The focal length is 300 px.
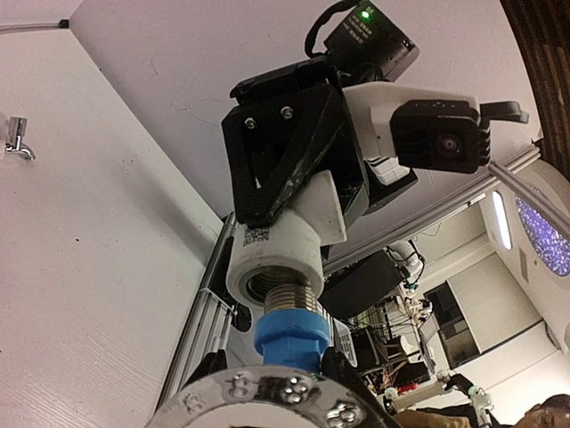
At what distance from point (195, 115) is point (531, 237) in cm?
366.0

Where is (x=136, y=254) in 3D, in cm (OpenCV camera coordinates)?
(-25.5, 8.3, 50.5)

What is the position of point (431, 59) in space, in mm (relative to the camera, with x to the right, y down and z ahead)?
(368, -357, 601)

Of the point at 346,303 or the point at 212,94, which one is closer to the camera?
the point at 212,94

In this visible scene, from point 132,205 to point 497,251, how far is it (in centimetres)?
592.5

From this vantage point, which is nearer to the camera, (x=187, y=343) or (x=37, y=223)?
(x=37, y=223)

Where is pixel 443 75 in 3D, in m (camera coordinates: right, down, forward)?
(0.406, -0.325, 0.616)

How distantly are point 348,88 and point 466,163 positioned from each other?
8.0 cm

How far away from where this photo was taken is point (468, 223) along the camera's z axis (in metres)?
4.635

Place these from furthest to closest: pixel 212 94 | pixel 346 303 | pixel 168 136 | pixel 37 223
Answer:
pixel 346 303 → pixel 168 136 → pixel 212 94 → pixel 37 223

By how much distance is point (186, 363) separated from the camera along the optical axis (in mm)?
461

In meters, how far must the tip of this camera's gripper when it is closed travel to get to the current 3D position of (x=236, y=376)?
0.025

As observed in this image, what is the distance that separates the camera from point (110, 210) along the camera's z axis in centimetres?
49.8

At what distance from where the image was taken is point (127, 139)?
630mm

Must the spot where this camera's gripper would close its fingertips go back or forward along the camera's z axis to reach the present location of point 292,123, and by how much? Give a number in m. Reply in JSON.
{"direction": "forward", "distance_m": 0.056}

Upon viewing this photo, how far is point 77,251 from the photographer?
1.304 ft

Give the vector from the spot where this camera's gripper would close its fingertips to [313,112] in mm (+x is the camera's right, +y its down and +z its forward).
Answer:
(17, -98, 46)

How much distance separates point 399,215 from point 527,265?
4.364m

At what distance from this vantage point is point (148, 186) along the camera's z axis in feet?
2.049

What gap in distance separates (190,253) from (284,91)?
1.787 feet

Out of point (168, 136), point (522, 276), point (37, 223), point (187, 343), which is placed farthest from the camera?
point (522, 276)

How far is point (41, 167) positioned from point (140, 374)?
366mm

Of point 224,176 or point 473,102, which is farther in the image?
point 224,176

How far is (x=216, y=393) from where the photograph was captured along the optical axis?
0.221 feet

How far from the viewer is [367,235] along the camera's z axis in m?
0.855

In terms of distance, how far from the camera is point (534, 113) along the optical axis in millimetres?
623

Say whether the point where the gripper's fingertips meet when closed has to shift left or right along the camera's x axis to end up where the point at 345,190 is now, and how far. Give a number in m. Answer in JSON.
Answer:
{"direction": "right", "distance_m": 0.038}
